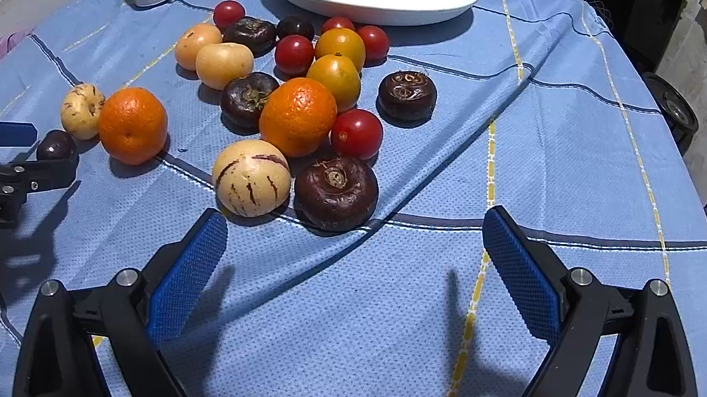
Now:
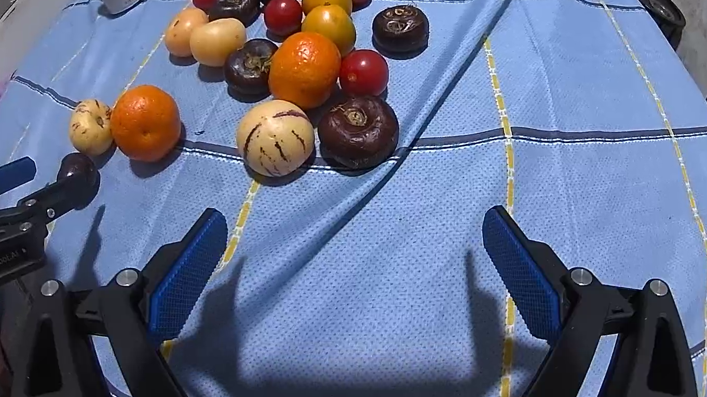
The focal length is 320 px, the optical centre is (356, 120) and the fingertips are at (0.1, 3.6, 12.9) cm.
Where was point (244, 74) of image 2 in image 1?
[239, 105]
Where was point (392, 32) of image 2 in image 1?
[397, 97]
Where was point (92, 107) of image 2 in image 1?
[88, 93]
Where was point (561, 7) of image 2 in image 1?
[576, 100]
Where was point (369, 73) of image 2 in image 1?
[361, 135]
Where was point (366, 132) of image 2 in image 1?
[342, 196]
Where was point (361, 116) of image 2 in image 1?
[341, 178]
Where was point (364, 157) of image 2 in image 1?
[334, 220]
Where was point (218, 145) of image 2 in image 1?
[196, 168]
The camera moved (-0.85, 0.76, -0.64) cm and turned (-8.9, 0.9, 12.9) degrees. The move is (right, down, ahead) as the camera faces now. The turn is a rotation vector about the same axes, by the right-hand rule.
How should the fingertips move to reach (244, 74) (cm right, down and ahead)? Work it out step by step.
Match in image 1: (239, 105)
Lens distortion: small
Corrected for the turn = (239, 105) rotated by (8.9, -0.9, -12.9) degrees = (226, 82)
Parallax in x = 226 − 244 = -18 px
Pixels from centre = 226 − 356 = -130 px
Depth = (focal length × move right − pixels from centre × move ahead) / parallax = (320 × (-0.85) − (-130) × (-0.64)) / (-18) = (-272 − 83.2) / (-18) = -355.2 / (-18) = 19.7 cm
Right of the camera ≈ -7.2 cm
Down from the camera ≈ -3.0 cm
Offset = (right, down, depth) − fingertips = (-7.2, -3.0, 19.7) − (0.1, 3.6, 12.9) = (-7.3, -6.6, 6.8) cm
Is that point where the fingertips would close? no
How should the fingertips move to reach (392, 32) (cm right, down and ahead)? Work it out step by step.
Match in image 1: (397, 97)
Lens distortion: too large to triangulate
Estimated depth ≈ 20.8 cm
Right of the camera ≈ 2.5 cm
Down from the camera ≈ -5.9 cm
Offset = (right, down, depth) − fingertips = (2.5, -5.9, 20.8) − (0.1, 3.6, 12.9) = (2.4, -9.5, 7.9) cm
Is that point where the fingertips would close? no
